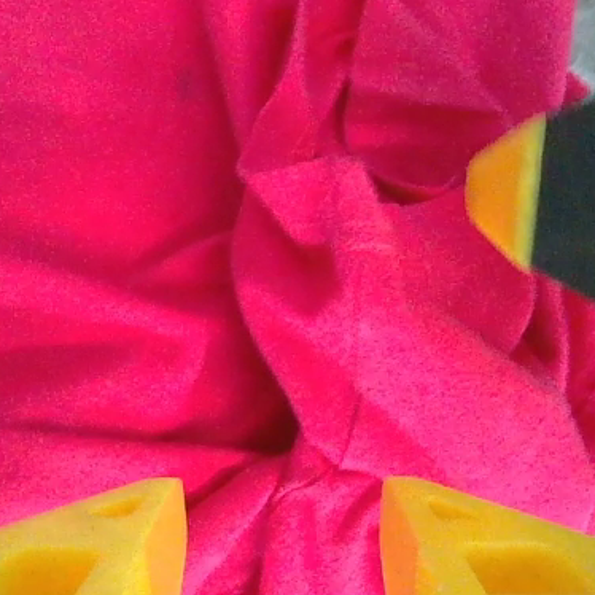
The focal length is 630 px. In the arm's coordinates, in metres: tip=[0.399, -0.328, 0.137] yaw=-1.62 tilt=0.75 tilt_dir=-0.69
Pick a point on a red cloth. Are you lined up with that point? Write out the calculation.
Red cloth: pixel (112, 220)
Spot straight below the gripper: (119, 443)
Gap right in the image ≈ -0.001 m
Gap up in the image ≈ 0.065 m
Image right, in the arm's axes = (cos(yaw), sin(yaw)) = (cos(-1.62), sin(-1.62)) = (-0.049, -0.999)
Image up, in the arm's axes = (-sin(yaw), cos(yaw)) = (0.999, -0.049)
Move = gap right × image right + gap up × image up = -0.001 × (-0.049, -0.999) + 0.065 × (0.999, -0.049) = (0.065, -0.002) m
New position = tip + move = (0.399, -0.328) + (0.065, -0.002) = (0.464, -0.330) m
Distance to move = √(0.065² + (-0.002)²) = 0.065 m
Lined up (within 0.02 m)? 0.065 ≥ 0.02, so no
